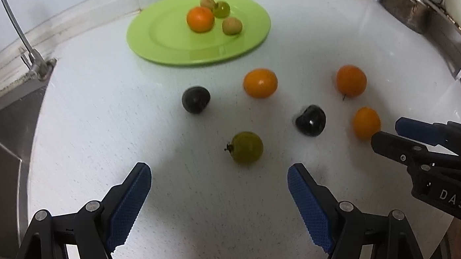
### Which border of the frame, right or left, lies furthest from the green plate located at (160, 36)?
right

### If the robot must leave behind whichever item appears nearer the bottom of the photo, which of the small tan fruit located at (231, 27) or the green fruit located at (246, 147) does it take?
the small tan fruit

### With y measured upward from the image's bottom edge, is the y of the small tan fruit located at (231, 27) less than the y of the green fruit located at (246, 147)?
no

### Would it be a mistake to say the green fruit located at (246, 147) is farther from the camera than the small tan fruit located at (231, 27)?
yes

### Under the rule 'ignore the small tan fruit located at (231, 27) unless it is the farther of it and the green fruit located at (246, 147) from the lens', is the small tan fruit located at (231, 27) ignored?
no

